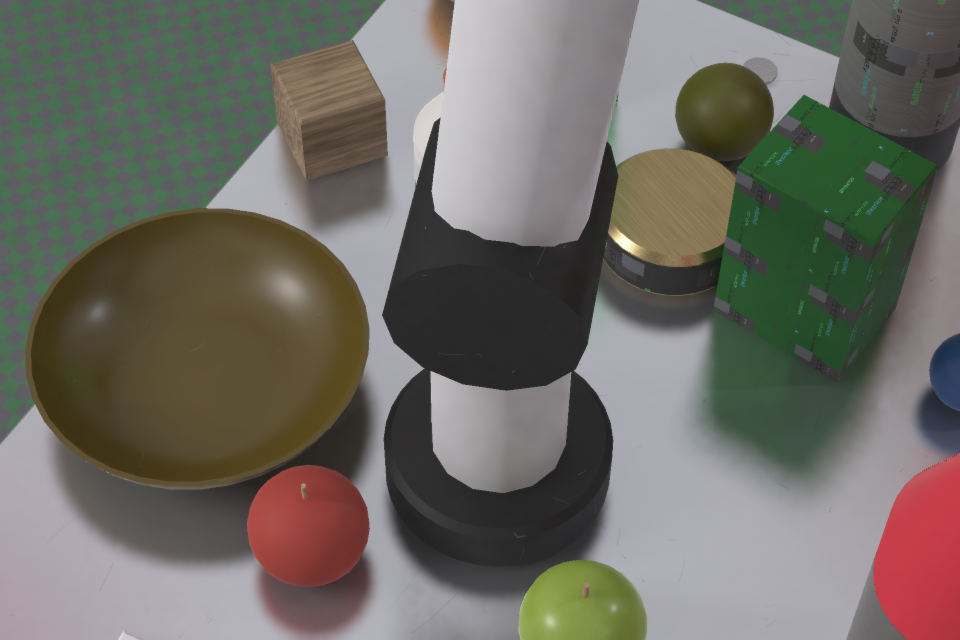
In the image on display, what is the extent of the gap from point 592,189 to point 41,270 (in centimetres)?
153.2

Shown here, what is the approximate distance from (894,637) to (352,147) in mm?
465

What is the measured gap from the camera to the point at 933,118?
108.6cm

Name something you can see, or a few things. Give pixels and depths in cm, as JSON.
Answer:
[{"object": "coin", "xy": [762, 68], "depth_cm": 117.9}, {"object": "cube", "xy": [330, 110], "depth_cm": 109.1}]

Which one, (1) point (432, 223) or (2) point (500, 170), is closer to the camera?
(2) point (500, 170)

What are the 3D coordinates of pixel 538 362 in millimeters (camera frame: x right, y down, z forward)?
(25, 18, 840)

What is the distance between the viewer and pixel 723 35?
119.8cm

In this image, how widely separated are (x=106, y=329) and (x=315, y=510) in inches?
7.48

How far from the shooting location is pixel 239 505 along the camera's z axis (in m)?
0.997

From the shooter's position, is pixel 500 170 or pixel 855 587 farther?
pixel 855 587

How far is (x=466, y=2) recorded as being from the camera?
0.716 meters

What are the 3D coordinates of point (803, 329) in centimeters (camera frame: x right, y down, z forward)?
(17.2, 0.5, 103.0)

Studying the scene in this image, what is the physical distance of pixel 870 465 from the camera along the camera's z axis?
101.3 cm

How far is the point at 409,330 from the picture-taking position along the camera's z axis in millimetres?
838

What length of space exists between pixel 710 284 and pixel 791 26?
1472 millimetres

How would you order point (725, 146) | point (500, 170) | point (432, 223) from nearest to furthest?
point (500, 170) < point (432, 223) < point (725, 146)

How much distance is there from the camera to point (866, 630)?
0.821 m

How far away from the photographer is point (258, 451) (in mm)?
1005
